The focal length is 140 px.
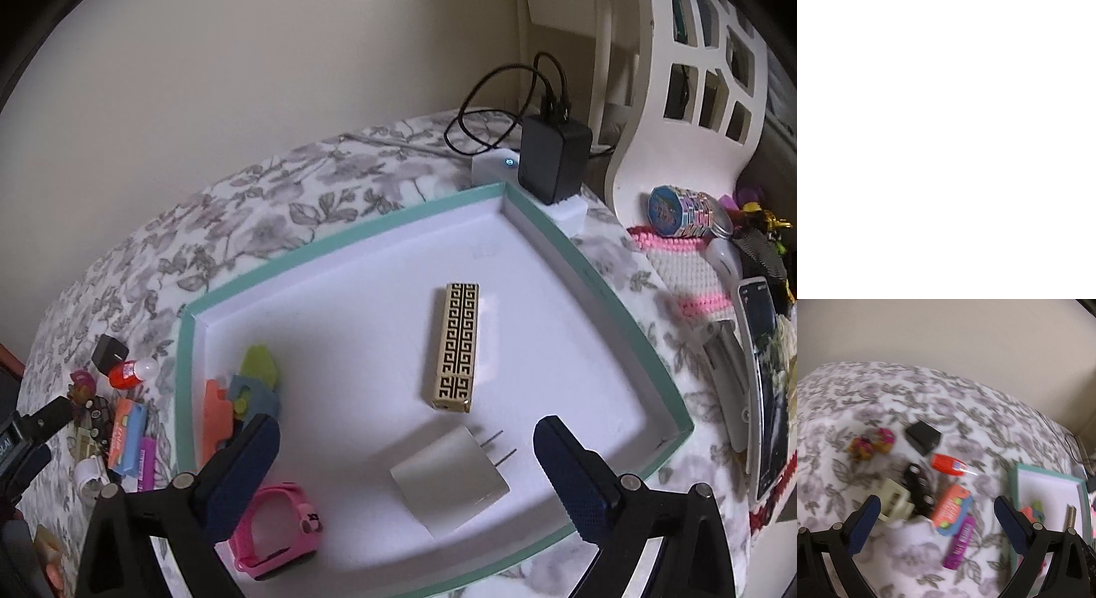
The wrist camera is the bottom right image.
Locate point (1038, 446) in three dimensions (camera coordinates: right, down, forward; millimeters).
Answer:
(243, -8, 313)

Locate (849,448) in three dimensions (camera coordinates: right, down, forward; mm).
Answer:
(-153, -2, 186)

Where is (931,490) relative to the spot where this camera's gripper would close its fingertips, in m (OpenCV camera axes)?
(-0.011, 0.019, 0.073)

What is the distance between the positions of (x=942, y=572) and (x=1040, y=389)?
58.8 cm

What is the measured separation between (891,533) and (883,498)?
1.90 inches

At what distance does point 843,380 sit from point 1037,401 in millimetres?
692

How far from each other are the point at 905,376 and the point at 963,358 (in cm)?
20.1

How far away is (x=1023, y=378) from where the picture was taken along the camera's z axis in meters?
0.400

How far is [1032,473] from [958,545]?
196 millimetres

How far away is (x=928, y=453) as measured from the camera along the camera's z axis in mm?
234

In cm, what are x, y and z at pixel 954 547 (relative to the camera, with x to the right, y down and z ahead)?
(1.3, 12.7, 15.0)

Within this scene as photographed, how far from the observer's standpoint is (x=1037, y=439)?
32.7 centimetres

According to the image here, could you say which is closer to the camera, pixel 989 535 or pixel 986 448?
pixel 989 535

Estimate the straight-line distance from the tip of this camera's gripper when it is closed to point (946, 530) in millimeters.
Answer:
66

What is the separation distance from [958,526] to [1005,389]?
0.466 meters

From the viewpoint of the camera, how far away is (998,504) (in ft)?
0.332

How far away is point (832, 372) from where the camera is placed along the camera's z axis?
36.5 centimetres

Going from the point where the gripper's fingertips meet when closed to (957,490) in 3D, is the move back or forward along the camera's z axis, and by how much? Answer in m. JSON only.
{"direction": "forward", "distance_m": 0.058}

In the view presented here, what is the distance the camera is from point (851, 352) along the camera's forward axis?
413 millimetres

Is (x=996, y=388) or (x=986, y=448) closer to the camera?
(x=986, y=448)

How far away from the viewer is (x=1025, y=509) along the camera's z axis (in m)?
0.188

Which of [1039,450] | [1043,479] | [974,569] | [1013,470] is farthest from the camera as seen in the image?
[1039,450]

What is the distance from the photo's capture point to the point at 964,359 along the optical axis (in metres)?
0.404

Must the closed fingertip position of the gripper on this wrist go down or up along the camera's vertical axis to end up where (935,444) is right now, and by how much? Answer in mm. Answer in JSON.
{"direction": "up", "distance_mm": 48}

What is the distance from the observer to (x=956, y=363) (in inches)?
16.50

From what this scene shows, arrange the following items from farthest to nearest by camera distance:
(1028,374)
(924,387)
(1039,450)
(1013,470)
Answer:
(1028,374), (924,387), (1039,450), (1013,470)
